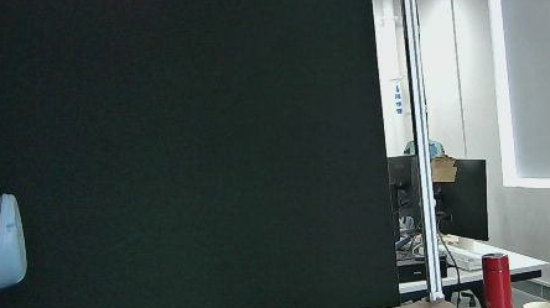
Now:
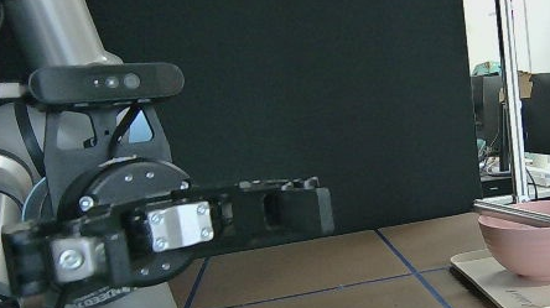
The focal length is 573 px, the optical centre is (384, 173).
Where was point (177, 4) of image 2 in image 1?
[88, 97]
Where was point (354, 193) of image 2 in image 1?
[266, 289]
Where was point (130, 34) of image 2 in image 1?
[35, 125]
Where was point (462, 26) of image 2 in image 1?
[380, 124]
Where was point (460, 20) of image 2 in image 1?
[377, 118]
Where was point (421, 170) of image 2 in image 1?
[336, 265]
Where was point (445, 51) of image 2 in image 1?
[362, 147]
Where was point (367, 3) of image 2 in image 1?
[285, 100]
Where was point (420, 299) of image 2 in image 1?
out of view
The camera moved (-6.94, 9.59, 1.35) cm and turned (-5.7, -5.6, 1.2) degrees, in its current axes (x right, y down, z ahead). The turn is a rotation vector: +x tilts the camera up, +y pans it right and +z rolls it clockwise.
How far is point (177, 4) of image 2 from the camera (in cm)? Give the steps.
In image 1: (88, 97)
Lens distortion: small
Without the rotation = (88, 97) rotated by (5.7, 5.6, -1.2) degrees = (149, 48)
Parallax in y = 48 - 4 = 44 px
Pixels from centre = 48 - 173 = -125 px
Depth = (focal length * move down - pixels from centre * move ahead) / parallax = (573 * 9.59 - (-125) * 1.35) / 44 = (5495.07 - (-168.75)) / 44 = 5663.82 / 44 = 128.7 cm
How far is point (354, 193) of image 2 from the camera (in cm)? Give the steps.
In image 1: (266, 289)
Lens distortion: small
Without the rotation = (266, 289) rotated by (5.7, 5.6, -1.2) degrees = (327, 231)
Parallax in y = 231 - 193 = 38 px
Pixels from centre = 231 - 173 = 58 px
Depth = (focal length * move down - pixels from centre * move ahead) / parallax = (573 * 9.59 - 58 * 1.35) / 38 = (5495.07 - 78.3) / 38 = 5416.77 / 38 = 142.5 cm
